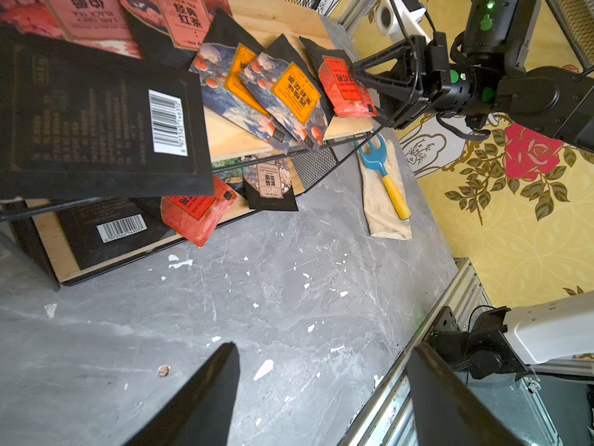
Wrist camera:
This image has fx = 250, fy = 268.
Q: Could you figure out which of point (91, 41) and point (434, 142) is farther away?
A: Point (434, 142).
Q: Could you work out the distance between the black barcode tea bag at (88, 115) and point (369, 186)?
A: ~0.457 m.
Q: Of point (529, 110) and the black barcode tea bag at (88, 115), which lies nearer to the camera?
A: The black barcode tea bag at (88, 115).
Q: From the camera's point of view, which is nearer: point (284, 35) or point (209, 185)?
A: Point (209, 185).
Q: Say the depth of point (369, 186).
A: ~0.509 m.
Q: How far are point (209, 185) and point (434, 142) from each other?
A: ~0.692 m.
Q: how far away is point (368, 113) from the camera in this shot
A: ~0.253 m.
